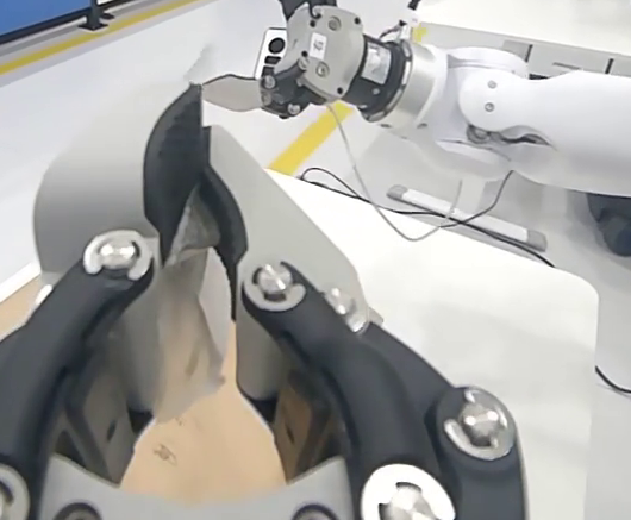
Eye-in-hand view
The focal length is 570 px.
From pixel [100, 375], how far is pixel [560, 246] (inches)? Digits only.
79.4
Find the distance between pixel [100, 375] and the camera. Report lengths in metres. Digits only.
0.085
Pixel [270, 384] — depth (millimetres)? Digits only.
96
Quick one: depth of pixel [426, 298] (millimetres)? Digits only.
713
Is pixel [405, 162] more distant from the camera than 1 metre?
yep
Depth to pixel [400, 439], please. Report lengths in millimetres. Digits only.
76
